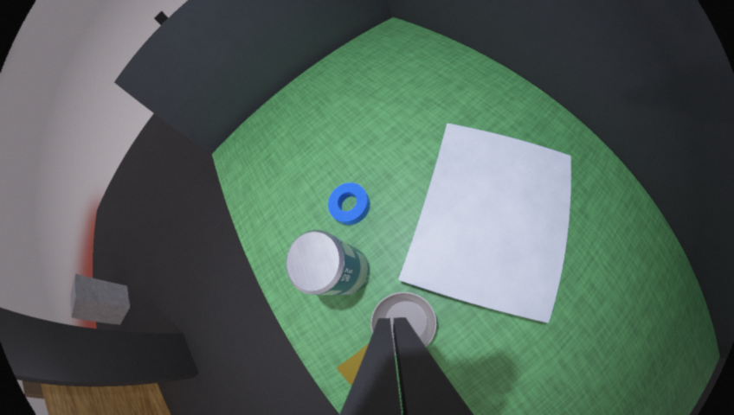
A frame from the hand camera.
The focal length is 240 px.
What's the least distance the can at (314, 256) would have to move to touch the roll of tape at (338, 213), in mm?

About 35 mm

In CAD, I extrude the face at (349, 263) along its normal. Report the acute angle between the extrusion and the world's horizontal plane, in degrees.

About 0°

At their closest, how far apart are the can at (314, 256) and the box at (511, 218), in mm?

About 47 mm

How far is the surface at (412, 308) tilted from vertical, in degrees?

About 89°

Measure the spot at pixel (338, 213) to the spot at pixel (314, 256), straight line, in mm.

About 122 mm

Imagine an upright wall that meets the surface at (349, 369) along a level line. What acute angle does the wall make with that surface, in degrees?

About 90°

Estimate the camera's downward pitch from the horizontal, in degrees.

About 65°

